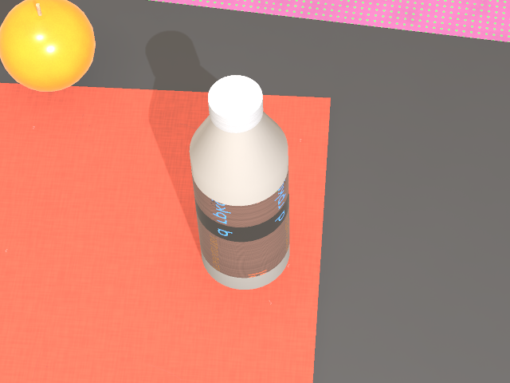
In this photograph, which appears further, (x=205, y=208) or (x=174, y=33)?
(x=174, y=33)

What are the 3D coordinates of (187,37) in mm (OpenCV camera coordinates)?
(-48, -109, 1015)

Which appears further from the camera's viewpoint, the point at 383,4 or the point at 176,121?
the point at 383,4

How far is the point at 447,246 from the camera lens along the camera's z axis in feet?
3.00

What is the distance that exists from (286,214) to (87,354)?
5.94 inches

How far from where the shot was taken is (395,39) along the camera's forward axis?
1.01 metres

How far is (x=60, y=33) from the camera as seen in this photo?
3.099 feet

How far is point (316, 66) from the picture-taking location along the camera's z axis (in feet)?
3.27

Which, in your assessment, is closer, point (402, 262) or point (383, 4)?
point (402, 262)

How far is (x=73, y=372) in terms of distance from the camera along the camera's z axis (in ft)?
2.85

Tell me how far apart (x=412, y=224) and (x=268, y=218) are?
12.7cm

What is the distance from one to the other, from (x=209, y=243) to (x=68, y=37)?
0.603ft

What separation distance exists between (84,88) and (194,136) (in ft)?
0.64

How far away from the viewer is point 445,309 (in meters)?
0.89

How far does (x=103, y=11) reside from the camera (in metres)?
1.03

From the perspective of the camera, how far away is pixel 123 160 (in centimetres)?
95.5

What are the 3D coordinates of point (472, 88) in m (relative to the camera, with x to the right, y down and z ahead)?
(0.150, -0.071, 0.982)
